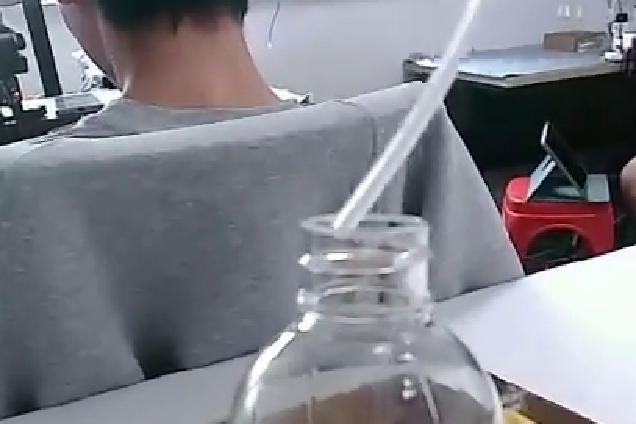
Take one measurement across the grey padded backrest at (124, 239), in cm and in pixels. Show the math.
Actual size ≈ 16.7 cm
Edges: (111, 138), (142, 379)
Size in the image = √((142 - 111)² + (379 - 138)²) = 243 px
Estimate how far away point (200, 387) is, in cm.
48.0
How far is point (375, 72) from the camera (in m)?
2.538
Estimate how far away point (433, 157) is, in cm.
49.2
